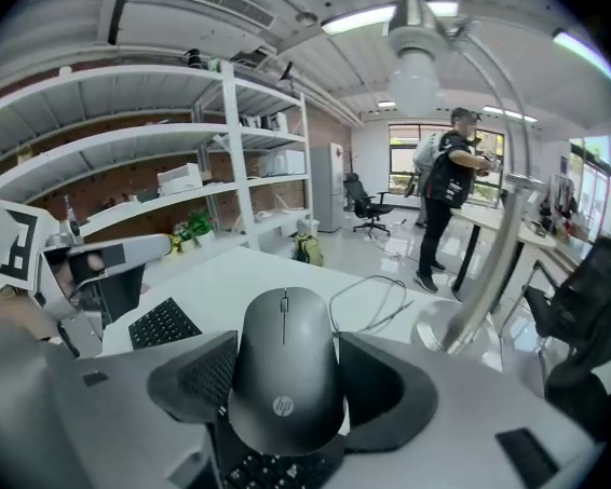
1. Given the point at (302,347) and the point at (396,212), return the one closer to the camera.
The point at (302,347).
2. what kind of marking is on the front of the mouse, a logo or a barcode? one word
Logo
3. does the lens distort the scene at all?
Yes, it's a wide fisheye-style view with straight lines bowed and dark corners.
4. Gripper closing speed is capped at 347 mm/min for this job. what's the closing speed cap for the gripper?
The cap is 347 mm/min.
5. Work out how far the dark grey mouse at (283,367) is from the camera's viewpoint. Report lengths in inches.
2.9 inches.
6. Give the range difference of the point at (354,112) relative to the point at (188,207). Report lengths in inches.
113.5 inches.
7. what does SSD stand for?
Solid-state drive
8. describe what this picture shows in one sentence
A wrist or gripper camera view of a computer mouse held between dark gripper fingers over a white desk, with shelves, an office chair and someone standing in the room behind.
